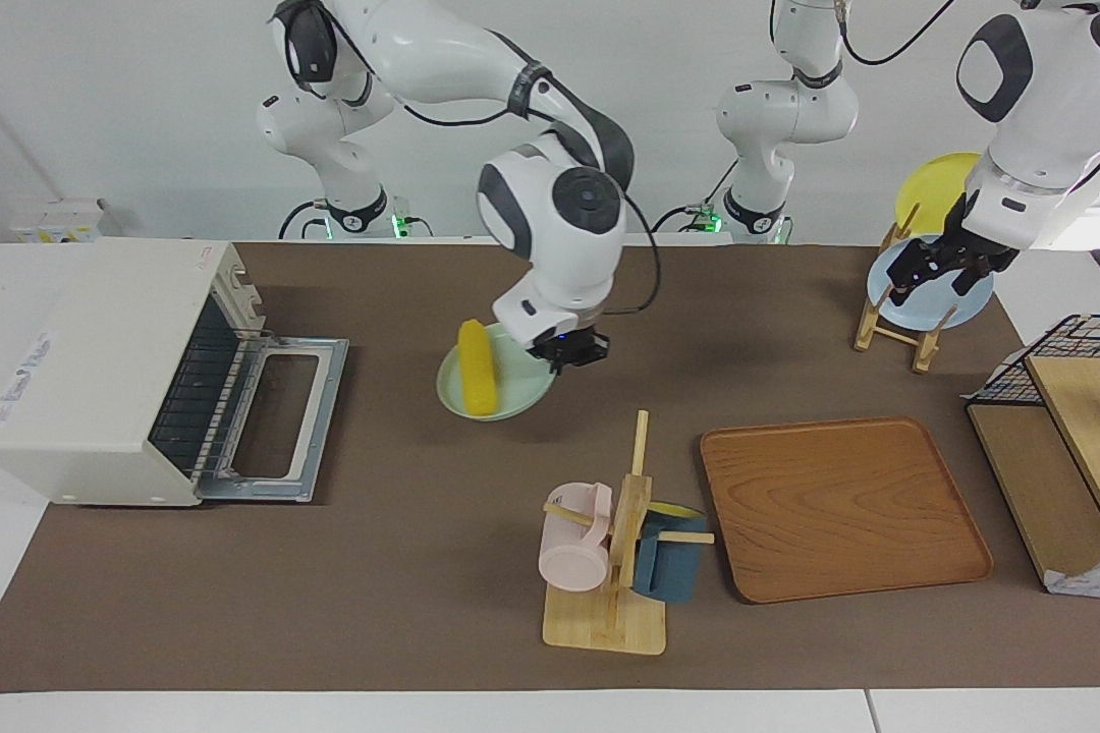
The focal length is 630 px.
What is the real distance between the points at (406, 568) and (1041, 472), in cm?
95.7
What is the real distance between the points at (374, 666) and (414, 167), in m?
1.420
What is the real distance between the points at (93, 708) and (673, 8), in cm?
168.6
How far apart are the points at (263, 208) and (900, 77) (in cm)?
184.1
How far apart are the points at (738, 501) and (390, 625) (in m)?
0.518
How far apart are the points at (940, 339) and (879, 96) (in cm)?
93.5
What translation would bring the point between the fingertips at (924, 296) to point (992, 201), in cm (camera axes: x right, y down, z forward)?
-4.4, -7.4, -18.9
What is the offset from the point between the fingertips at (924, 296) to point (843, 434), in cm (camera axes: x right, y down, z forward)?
-1.8, 19.8, 18.5
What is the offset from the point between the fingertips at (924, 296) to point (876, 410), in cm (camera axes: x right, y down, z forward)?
4.9, 16.3, 21.6
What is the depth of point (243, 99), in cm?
162.2
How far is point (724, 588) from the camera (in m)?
0.861
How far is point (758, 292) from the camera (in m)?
1.174
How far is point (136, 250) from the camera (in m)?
0.926
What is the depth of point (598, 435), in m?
0.997
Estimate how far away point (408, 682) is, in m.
0.785
